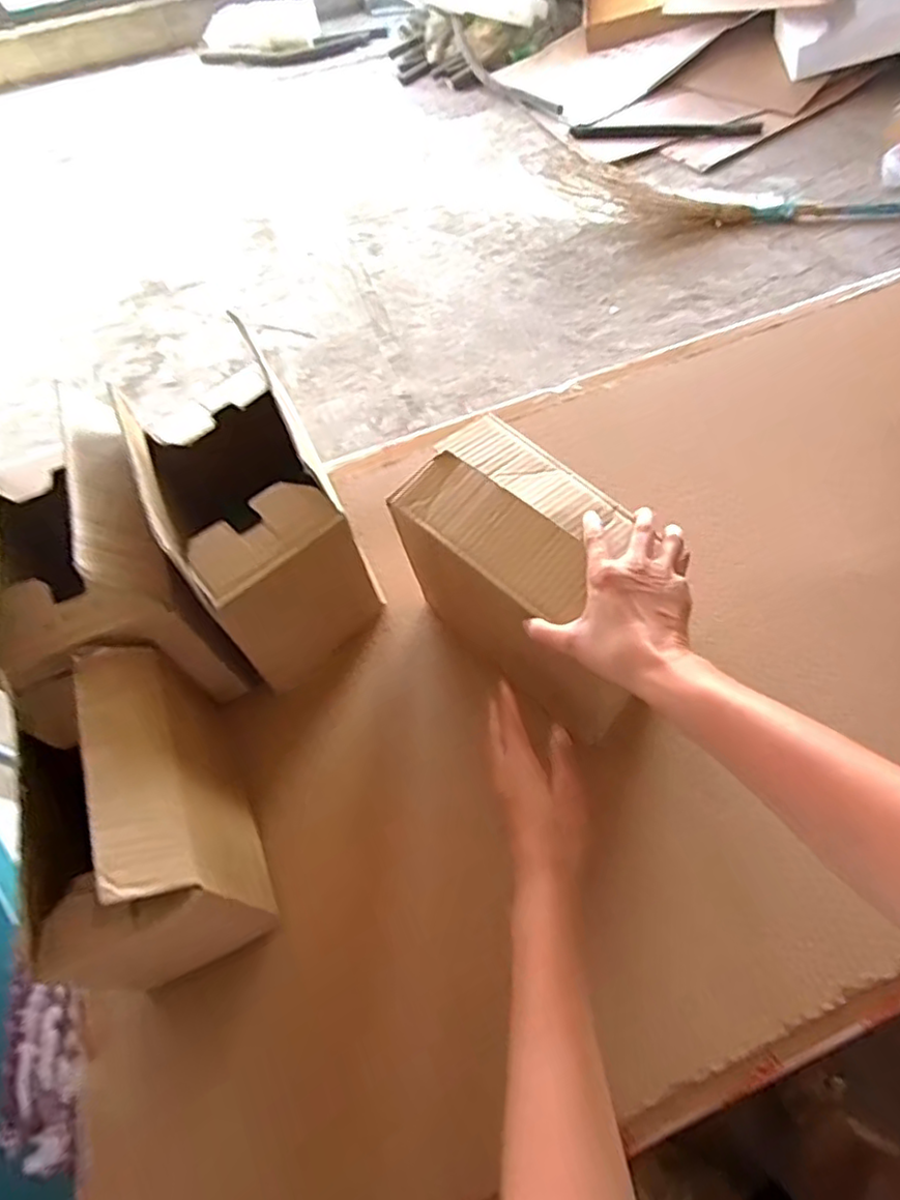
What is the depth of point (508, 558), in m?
0.508
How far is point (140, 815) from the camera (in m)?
0.435
